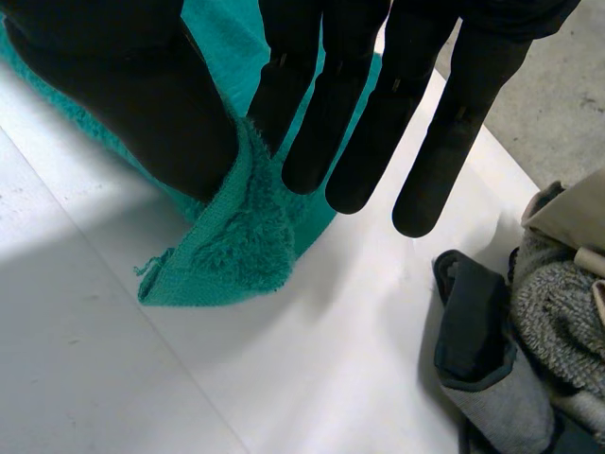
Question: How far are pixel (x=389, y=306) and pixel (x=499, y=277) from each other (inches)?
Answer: About 3.5 inches, straight-line.

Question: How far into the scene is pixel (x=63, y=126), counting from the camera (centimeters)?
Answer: Roughly 15.3 centimeters from the viewpoint.

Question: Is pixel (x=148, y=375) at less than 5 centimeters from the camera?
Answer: No.

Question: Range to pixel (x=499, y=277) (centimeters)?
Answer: It's roughly 24.5 centimeters from the lens.

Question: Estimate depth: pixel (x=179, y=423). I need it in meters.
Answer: 0.125 meters or so.

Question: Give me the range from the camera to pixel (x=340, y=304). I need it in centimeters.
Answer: Looks like 19.0 centimeters.

